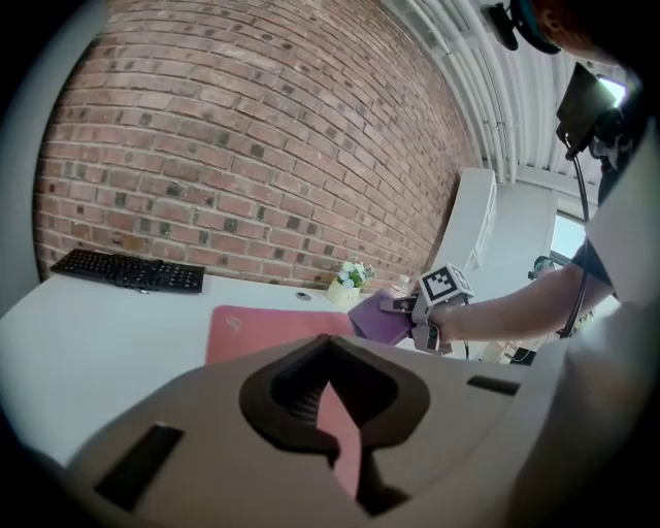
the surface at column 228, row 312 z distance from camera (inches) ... 12.3
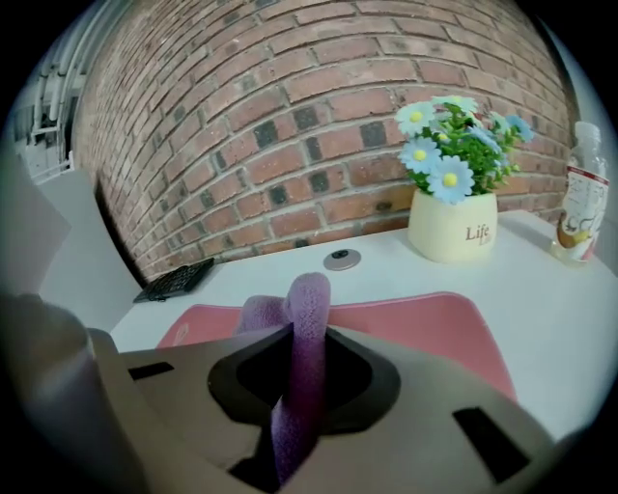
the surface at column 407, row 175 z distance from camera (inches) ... 8.6
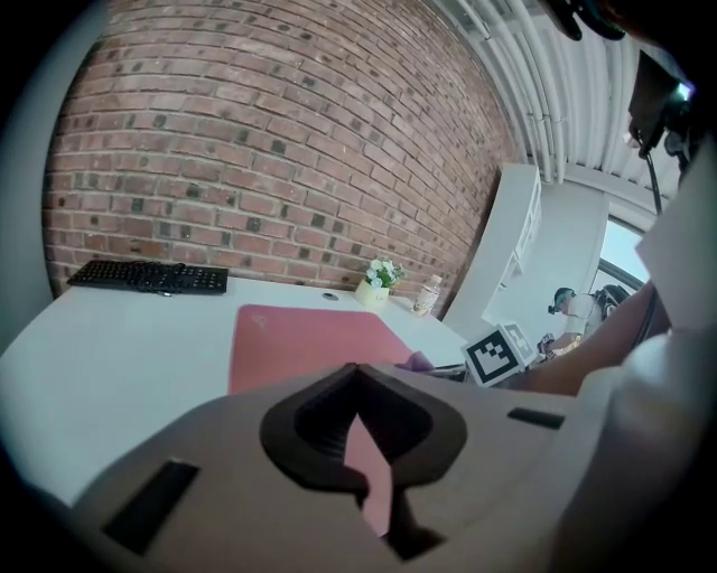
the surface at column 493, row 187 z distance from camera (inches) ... 40.0
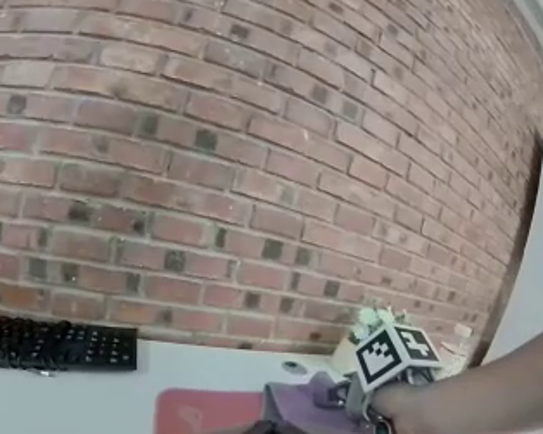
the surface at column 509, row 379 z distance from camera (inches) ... 6.3
